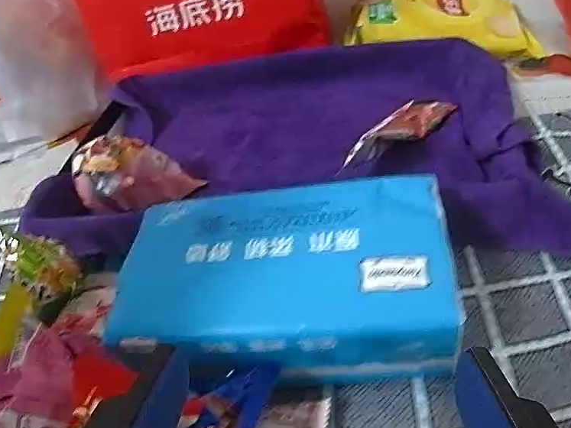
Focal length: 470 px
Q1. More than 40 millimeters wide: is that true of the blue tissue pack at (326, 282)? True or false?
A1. true

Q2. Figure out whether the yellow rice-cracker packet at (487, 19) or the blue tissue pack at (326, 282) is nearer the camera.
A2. Going with the blue tissue pack.

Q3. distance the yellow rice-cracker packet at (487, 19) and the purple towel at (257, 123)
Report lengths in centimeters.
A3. Straight line: 24.1 centimeters.

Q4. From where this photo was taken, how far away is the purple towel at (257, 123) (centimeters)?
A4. 38.4 centimeters from the camera.

